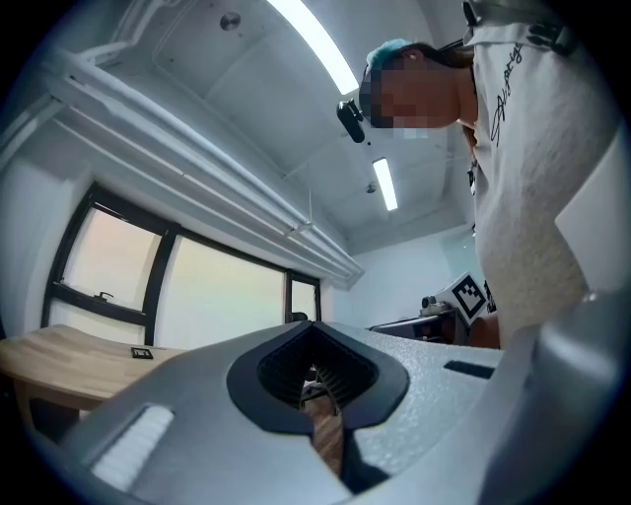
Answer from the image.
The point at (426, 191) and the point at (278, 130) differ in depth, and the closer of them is the point at (278, 130).
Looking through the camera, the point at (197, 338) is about 3.5 feet away.
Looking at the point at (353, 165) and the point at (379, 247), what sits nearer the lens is the point at (353, 165).
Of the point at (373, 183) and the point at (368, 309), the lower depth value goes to the point at (373, 183).
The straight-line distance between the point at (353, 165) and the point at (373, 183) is 1.5 feet.
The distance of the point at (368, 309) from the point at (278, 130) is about 12.2 feet.
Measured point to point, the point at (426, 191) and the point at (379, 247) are 5.7 feet apart.
